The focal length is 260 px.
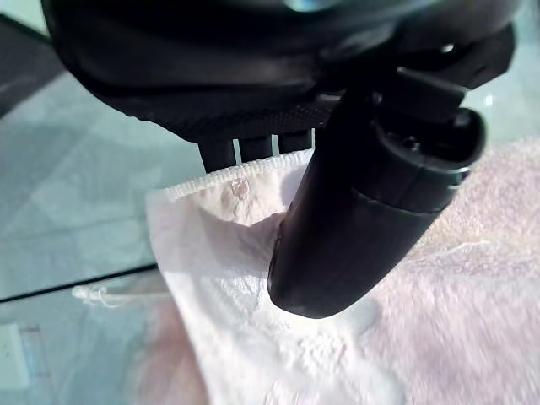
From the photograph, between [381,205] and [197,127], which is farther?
[197,127]

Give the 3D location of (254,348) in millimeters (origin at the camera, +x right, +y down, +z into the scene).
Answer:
(-14, 71, 134)

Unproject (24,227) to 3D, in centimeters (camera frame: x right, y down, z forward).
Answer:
(-31.1, 1.6, 30.5)

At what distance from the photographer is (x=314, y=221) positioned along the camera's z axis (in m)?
0.061

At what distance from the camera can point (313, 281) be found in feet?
0.227

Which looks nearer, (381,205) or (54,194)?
(381,205)

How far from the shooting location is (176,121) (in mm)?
68

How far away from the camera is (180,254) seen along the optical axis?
0.159 m

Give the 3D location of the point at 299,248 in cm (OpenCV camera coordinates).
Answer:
(0.5, 0.9, 6.8)

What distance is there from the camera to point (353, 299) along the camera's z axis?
3.03 inches

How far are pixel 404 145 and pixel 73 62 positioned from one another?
0.212ft

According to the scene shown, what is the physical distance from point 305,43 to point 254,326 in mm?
132

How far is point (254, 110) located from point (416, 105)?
0.124 ft

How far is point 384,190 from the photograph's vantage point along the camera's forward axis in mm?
48

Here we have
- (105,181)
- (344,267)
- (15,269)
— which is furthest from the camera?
(15,269)

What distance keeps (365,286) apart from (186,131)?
68 millimetres

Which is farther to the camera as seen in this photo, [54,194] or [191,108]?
[54,194]

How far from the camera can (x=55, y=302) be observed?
28.5 centimetres

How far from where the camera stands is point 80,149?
10.71 inches

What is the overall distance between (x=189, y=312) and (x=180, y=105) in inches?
4.78

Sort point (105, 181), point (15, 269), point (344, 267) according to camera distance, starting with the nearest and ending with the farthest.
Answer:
point (344, 267)
point (105, 181)
point (15, 269)

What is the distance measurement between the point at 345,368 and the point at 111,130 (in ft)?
0.955

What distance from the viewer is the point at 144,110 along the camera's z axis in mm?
61
